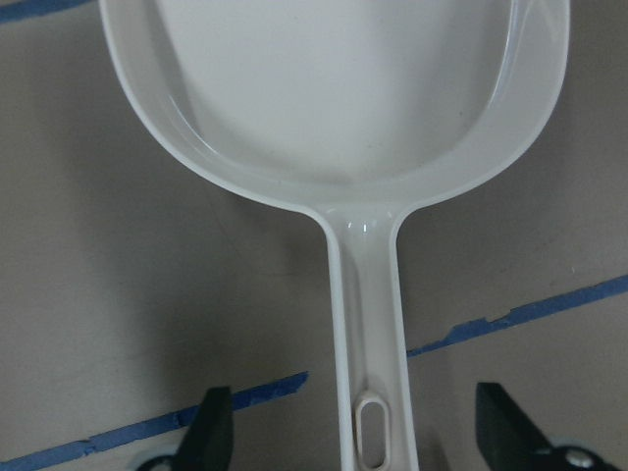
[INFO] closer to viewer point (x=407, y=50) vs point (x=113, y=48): Point (x=113, y=48)
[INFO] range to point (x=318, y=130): 25 cm
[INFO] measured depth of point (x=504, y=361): 27 cm
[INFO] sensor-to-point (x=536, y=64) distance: 24 cm
